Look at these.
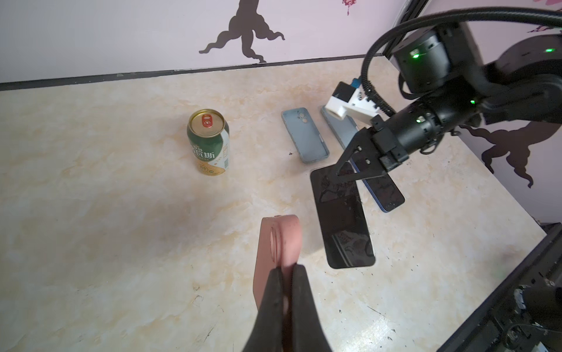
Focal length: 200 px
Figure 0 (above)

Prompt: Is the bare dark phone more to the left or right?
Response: Right

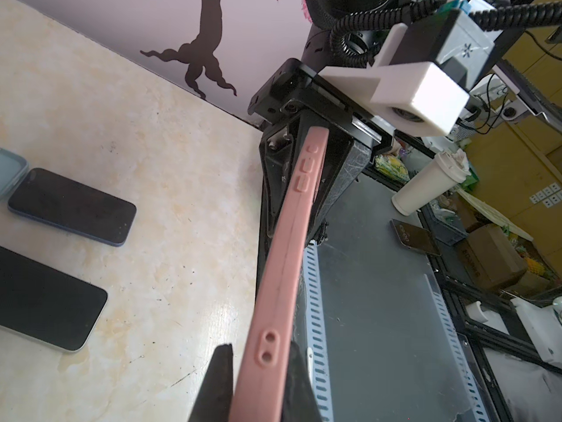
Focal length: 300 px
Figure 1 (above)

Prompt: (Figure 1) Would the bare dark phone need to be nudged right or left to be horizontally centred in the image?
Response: Right

